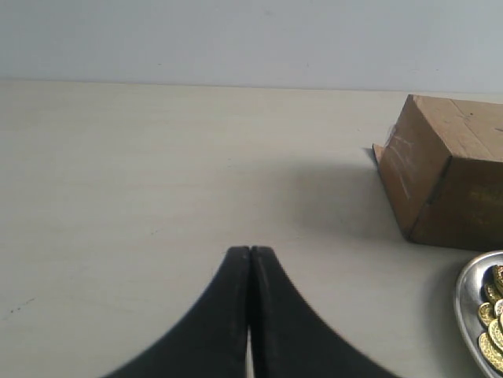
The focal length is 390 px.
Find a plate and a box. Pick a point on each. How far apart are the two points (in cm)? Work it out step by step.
Plate: at (464, 303), depth ≈ 32.9 cm
Box: at (440, 173), depth ≈ 35.4 cm
Difference in the image plane ≈ 10.9 cm
Depth difference = 35.4 - 32.9 = 2.5 cm
Total distance = √(difference in the image plane² + depth difference²) = √(10.9² + 2.5²) = 11.2 cm
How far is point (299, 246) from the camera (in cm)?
38.1
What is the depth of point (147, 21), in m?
0.607
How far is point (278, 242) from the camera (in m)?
0.382
